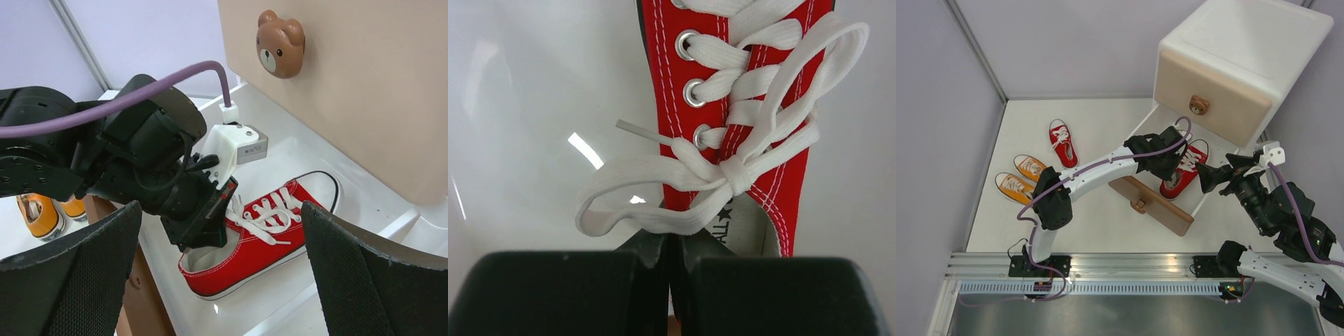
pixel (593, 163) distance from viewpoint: 19.6 centimeters
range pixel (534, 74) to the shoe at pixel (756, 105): 14.1 centimeters
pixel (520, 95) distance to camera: 17.1 centimeters
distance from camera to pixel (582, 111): 18.1 centimeters
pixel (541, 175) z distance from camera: 19.3 centimeters
